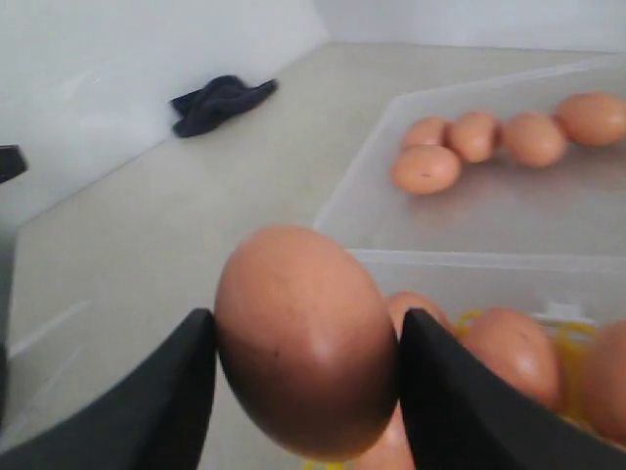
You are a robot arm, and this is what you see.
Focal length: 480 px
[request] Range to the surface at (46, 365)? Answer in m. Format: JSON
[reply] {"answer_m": 0.472}
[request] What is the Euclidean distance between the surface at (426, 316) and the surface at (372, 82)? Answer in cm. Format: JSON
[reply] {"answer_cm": 66.5}
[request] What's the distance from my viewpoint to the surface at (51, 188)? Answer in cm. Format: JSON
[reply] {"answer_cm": 85.8}
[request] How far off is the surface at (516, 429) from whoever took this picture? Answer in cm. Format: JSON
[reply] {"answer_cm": 7.1}
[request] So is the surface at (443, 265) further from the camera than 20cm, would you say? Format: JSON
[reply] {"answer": true}
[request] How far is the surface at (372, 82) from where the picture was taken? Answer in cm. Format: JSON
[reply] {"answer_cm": 73.6}
